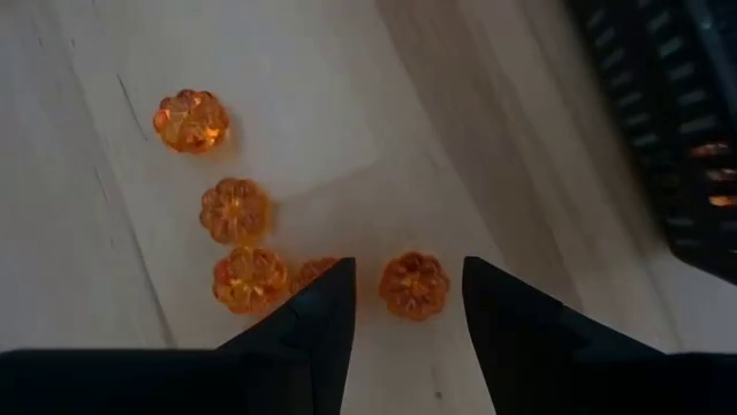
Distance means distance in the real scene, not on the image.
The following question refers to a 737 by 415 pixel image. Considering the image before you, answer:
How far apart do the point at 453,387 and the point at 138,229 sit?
12.5 centimetres

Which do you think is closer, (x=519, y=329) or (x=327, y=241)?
(x=519, y=329)

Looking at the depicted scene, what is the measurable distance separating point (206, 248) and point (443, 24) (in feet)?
0.390

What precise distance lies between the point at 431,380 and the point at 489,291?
0.062 m

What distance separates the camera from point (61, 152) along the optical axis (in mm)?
135

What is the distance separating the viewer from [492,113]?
137mm

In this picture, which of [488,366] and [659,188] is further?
[659,188]

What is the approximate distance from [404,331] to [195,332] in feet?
0.243

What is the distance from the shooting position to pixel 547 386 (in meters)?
0.064

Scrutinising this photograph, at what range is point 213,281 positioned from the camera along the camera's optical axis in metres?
0.132

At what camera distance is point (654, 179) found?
0.411 feet

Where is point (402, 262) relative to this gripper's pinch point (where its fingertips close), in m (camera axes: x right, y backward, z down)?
(0.000, -0.019, -0.001)

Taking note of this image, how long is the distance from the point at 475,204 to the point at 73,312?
0.487 feet

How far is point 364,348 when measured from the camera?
0.431 ft

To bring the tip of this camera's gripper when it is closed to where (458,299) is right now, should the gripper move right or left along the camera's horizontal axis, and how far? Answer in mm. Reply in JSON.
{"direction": "right", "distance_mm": 21}

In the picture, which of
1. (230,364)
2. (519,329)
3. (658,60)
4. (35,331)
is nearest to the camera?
(230,364)

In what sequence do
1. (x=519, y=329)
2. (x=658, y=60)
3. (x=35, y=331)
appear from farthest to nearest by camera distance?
1. (x=35, y=331)
2. (x=658, y=60)
3. (x=519, y=329)

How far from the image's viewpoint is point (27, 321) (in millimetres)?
131

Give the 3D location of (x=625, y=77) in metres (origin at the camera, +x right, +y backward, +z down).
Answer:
(0.084, -0.122, -0.044)

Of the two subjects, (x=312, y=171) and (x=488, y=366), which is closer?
(x=488, y=366)

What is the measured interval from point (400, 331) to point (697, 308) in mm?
107

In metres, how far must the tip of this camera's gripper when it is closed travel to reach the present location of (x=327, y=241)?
0.036

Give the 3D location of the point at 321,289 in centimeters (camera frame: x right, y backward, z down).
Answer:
(-1.1, -8.3, 1.8)

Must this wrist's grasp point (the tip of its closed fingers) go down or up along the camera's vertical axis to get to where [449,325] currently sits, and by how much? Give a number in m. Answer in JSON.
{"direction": "down", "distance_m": 0.022}

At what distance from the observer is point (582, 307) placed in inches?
5.23

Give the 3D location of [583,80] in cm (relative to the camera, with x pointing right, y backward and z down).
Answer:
(7.8, -13.7, -4.8)

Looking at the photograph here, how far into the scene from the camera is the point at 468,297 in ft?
0.329
